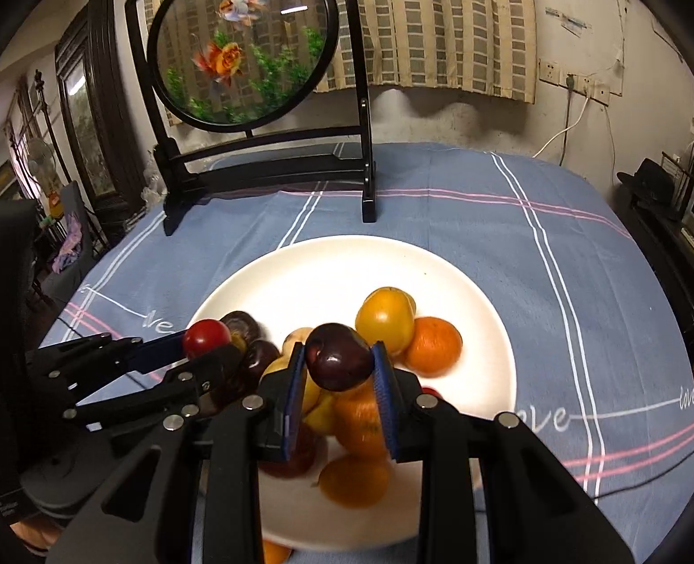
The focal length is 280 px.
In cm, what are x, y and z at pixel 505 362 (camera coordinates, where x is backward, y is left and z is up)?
(-16.0, -10.9, -5.5)

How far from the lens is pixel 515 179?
0.357m

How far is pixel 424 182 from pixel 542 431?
35.3 cm

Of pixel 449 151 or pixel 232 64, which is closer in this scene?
pixel 232 64

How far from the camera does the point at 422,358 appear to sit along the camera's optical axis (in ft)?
0.563

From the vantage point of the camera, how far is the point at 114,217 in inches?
46.43

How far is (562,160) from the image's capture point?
721 mm

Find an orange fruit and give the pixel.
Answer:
(273,553)

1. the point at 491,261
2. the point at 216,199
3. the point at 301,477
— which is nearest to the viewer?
the point at 301,477

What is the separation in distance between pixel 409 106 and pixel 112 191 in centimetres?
157.1

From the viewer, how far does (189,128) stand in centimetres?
99.4

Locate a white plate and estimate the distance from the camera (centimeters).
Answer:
(344, 275), 25.5 centimeters

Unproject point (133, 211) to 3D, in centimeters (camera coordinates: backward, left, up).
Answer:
(-112.2, 115.8, 38.3)

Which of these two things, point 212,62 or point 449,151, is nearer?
point 212,62

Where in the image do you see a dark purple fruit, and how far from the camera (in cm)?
[339,356], 10.3 cm

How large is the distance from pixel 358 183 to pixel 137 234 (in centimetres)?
41.0

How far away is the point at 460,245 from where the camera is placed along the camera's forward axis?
27.9cm

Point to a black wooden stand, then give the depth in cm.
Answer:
(273, 168), 38.2 cm

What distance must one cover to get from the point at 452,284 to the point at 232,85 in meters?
0.379

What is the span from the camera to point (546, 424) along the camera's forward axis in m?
0.141

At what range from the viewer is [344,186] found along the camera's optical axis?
417 mm
